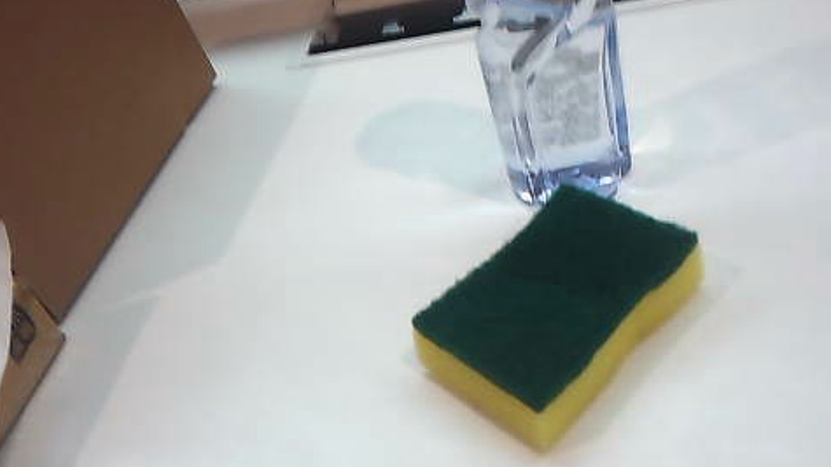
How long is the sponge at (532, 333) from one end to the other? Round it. close to 0.11 m
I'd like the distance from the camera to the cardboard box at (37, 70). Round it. Roughly 0.42 m from the viewpoint.
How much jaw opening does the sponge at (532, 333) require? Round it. Somewhere near 0.07 m.
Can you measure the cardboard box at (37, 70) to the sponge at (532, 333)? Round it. 0.30 m
